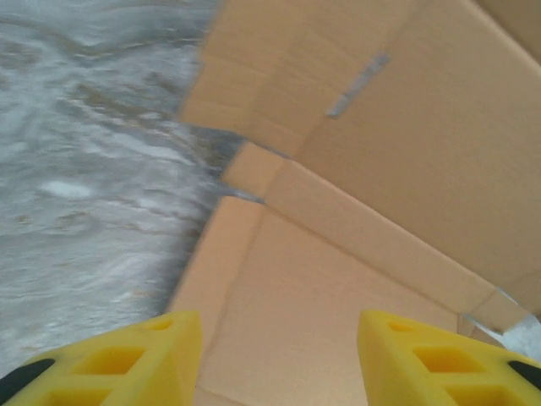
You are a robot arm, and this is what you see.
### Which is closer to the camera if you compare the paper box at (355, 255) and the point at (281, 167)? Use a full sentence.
Of the point at (281, 167) and the paper box at (355, 255), the one nearer the lens is the point at (281, 167).

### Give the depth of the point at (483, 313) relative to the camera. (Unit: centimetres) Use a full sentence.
The range from the camera to the point at (483, 313) is 39.0 centimetres.

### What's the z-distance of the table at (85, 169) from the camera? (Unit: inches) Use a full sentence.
From the lens, the table at (85, 169) is about 10.0 inches away.

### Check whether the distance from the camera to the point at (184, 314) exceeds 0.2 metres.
No

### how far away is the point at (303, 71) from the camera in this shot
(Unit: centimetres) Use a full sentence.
The point at (303, 71) sits 22.4 centimetres from the camera.

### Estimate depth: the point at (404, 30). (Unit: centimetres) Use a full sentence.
From the viewpoint of this photo, the point at (404, 30) is 20.6 centimetres away.

